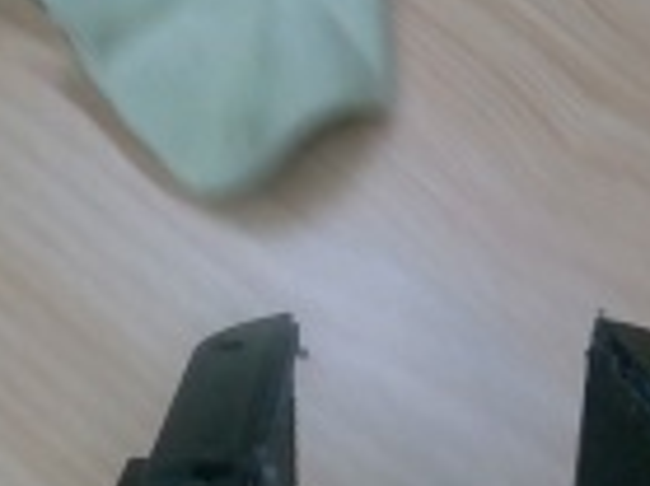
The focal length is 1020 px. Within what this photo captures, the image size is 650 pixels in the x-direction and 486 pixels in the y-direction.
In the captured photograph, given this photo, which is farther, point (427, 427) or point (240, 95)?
point (240, 95)

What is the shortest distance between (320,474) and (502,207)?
0.069 m

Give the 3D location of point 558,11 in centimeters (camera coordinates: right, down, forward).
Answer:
(5.4, -5.3, 24.3)

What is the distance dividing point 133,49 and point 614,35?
109mm

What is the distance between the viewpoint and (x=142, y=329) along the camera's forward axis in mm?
201

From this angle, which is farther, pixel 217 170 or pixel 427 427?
pixel 217 170

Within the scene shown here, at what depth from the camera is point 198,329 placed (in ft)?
0.658

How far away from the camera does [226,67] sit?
0.227 m

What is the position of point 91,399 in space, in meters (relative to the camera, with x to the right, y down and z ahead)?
(-0.045, 0.030, 0.193)

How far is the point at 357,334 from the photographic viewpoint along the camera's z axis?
0.654ft

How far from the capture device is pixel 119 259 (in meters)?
0.209

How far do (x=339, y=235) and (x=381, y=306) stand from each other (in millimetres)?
18

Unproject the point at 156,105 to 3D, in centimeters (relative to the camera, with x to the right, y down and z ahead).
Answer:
(-3.6, -2.9, 22.2)

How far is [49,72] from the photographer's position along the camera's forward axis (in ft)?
0.773

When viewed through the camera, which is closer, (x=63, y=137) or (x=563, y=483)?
(x=563, y=483)

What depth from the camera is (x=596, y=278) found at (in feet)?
0.673

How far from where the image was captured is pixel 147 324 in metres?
0.201

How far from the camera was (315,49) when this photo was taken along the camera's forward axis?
0.756 ft

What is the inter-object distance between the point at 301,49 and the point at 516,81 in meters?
0.048

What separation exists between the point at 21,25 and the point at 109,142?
41mm
